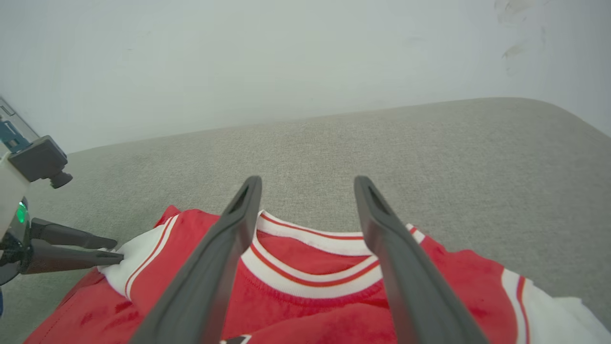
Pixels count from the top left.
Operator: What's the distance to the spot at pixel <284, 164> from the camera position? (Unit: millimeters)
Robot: It's about 308 mm away.
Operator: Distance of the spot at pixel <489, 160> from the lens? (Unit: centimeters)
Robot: Estimated at 25.4 cm.
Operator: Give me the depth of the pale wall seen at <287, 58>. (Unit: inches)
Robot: Somewhere near 20.6 in.
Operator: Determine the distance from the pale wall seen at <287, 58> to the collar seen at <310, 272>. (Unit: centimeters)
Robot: Looks like 48.1 cm.
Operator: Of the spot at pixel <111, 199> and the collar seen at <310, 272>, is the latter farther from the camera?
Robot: No.
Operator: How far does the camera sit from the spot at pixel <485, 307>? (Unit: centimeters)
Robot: 13.9 cm or so.
